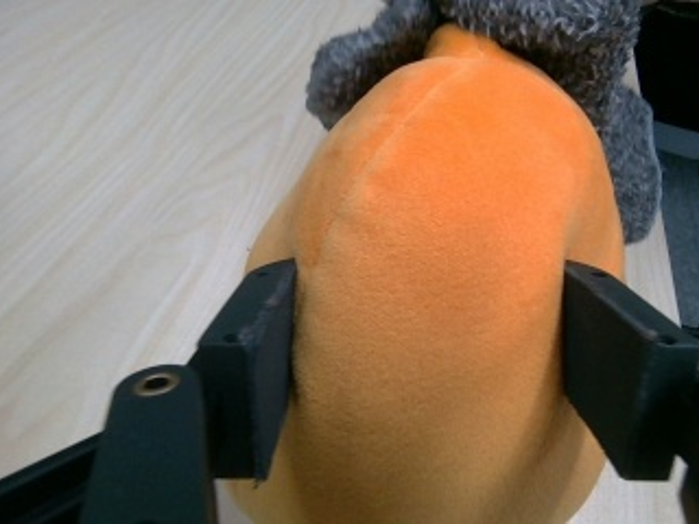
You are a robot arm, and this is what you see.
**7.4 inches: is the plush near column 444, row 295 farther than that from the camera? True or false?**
false

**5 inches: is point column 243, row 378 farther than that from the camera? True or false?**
false

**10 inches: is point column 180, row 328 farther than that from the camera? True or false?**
false

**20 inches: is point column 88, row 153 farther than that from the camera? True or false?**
false

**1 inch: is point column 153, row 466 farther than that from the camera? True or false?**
true

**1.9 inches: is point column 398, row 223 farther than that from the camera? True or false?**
true

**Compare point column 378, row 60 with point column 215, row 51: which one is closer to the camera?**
point column 378, row 60

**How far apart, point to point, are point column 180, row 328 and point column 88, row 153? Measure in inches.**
5.7

